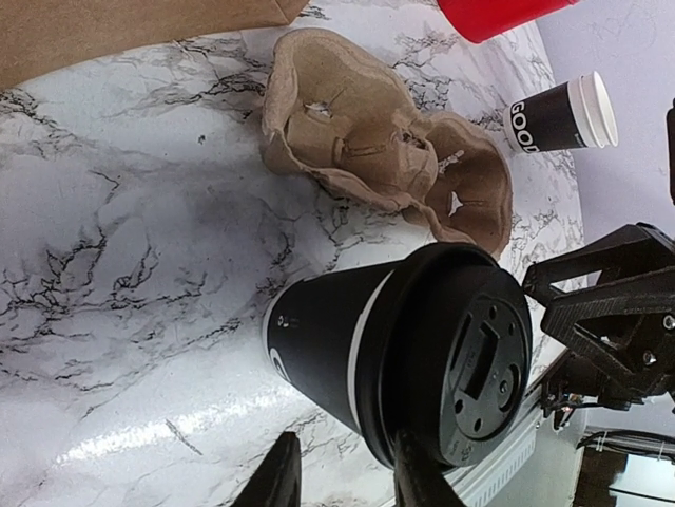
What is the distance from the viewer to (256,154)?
0.632ft

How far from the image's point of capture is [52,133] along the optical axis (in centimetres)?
12.5

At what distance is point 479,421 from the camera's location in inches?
4.29

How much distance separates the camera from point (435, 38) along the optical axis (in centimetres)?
30.7

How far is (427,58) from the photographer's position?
296mm

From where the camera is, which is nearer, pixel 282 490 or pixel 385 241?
pixel 282 490

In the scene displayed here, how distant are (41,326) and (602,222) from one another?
80.5 cm

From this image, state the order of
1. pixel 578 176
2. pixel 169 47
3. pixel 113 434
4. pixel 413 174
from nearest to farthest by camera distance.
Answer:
pixel 113 434, pixel 169 47, pixel 413 174, pixel 578 176

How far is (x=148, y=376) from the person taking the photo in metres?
0.152

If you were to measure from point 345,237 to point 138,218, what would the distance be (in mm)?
126

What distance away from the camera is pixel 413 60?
28.3 cm

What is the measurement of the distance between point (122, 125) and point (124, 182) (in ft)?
0.099

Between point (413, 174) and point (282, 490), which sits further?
point (413, 174)

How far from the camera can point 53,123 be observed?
12.4 cm

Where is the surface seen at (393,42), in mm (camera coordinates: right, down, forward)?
(43, -189, 268)

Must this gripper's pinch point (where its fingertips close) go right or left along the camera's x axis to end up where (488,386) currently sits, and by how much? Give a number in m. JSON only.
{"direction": "right", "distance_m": 0.049}

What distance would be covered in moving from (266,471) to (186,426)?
0.118 m

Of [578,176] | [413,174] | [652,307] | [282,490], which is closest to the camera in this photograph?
[282,490]

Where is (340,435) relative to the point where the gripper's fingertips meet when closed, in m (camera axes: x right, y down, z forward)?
(-0.004, 0.064, 0.126)

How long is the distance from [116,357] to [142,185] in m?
0.085

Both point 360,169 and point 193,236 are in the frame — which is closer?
point 193,236

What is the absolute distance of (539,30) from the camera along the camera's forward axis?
1.984 feet

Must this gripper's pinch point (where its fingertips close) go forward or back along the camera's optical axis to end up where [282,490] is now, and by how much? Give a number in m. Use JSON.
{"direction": "back", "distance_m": 0.023}

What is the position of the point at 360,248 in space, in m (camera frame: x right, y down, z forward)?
(0.011, -0.008, 0.235)

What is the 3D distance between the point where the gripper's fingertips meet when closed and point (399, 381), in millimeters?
24

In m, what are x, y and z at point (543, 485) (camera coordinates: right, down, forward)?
(0.351, 0.394, 0.472)

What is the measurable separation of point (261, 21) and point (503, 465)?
1.675 feet
